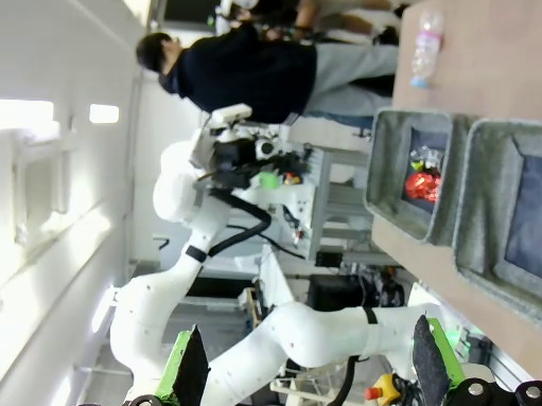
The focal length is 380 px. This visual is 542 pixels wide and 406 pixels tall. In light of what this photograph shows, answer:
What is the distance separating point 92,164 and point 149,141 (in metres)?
2.01

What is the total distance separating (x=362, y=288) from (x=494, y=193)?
248.1 centimetres

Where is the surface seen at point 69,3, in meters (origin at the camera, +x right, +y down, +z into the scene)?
(-1.728, -1.732, 2.723)

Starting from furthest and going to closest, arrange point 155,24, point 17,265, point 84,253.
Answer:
point 155,24 → point 84,253 → point 17,265

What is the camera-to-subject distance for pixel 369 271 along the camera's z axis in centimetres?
281.2

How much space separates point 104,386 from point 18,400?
4.642 ft

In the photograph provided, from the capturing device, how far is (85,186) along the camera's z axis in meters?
3.73

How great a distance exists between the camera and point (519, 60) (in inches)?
18.90

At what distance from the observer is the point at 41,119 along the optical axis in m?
2.58

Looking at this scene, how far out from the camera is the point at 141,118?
5820 mm

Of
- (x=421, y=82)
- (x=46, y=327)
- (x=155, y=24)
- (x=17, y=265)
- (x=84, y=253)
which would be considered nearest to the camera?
(x=421, y=82)

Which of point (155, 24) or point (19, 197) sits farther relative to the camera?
point (155, 24)

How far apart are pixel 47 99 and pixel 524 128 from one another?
10.268 ft

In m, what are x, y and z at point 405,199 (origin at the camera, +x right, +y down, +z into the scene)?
(0.291, -0.010, 0.812)

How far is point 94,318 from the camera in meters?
3.96

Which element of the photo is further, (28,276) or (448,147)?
(28,276)

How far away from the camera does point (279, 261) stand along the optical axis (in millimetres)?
2703

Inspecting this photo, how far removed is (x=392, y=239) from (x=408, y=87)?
35.3 cm

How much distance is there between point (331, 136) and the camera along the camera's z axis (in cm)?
369.4

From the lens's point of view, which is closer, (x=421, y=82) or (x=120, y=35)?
(x=421, y=82)

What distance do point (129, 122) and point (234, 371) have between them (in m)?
5.41

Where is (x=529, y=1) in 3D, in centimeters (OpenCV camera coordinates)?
(38.4, -31.6, 44.0)

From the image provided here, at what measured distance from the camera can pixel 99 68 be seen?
12.563 ft
